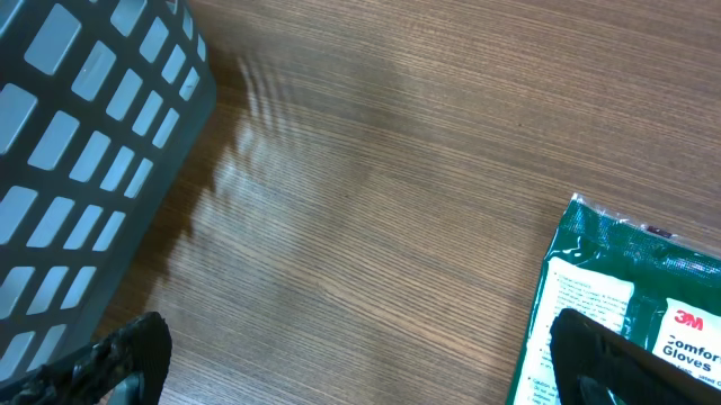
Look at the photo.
Q: Between the packet and the grey basket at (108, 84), which sits closer to the tool tip?
A: the grey basket
